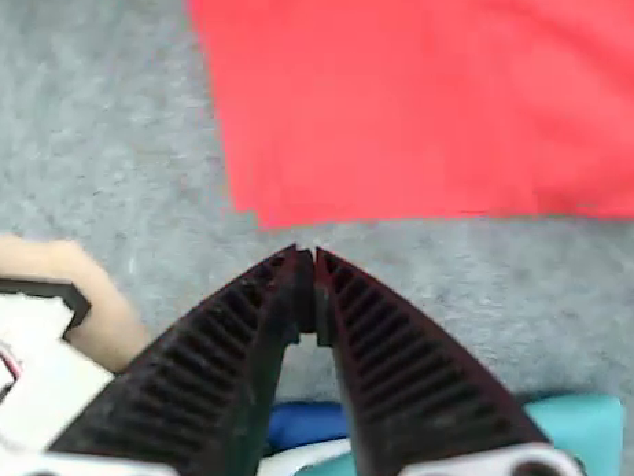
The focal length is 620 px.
Is the camera more than 330 mm away from the red shirt at (472, 43)? Reply YES or NO. NO
As seen in the photo, which lies farther from the camera: pixel (188, 457) or pixel (368, 248)? pixel (368, 248)
Which is closer to where the photo was taken from, pixel (423, 221) or pixel (361, 33)? pixel (361, 33)
Is pixel (408, 152) at less than 100 mm from the camera? Reply YES or NO. NO
If I'm looking through this camera, how far away is pixel (213, 272)? around 242 mm
What distance is pixel (625, 120) from the camera at? around 191 mm
Distance of pixel (361, 33) relative to the red shirt at (472, 43)? around 33 mm
